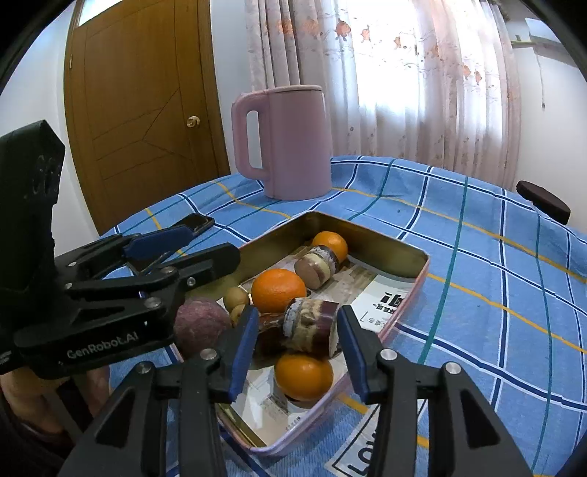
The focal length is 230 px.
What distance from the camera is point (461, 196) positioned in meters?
0.297

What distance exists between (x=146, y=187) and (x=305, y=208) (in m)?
0.900

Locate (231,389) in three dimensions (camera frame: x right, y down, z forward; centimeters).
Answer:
(-2.2, 4.6, 6.3)

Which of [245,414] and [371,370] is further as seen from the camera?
[245,414]

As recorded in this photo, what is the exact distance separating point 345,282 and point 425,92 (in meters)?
1.375

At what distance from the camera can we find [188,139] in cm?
85.7

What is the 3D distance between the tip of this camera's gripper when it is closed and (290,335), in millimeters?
14

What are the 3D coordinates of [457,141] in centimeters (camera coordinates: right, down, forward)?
(107.0, -73.8, 107.2)

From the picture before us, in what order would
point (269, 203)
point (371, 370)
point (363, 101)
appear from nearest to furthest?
point (371, 370) → point (269, 203) → point (363, 101)

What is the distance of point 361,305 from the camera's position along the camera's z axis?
0.636 feet

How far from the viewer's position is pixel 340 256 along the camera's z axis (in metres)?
0.223

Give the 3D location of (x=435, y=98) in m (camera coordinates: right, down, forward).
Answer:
(0.805, -0.890, 0.884)

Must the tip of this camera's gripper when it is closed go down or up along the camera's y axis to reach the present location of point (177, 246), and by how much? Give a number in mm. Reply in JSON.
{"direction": "up", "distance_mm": 41}

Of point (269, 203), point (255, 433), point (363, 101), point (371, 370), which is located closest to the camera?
point (371, 370)

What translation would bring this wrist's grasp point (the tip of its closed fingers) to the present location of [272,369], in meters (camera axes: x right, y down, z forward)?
(-0.019, 0.050, 0.022)

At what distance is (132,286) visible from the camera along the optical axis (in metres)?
0.080

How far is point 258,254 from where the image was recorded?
22.9cm

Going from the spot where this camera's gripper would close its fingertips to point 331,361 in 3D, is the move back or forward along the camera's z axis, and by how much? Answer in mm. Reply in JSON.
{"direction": "forward", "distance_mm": 23}

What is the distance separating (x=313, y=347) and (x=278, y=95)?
36.6cm

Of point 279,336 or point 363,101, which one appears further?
point 363,101

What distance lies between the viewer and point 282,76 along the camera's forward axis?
2.366 ft

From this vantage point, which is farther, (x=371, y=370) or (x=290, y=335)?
(x=290, y=335)

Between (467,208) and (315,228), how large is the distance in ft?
0.866

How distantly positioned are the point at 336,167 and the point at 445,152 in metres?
1.133

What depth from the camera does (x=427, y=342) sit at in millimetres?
151

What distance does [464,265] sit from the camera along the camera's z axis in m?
0.216

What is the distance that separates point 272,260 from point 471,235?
0.290m
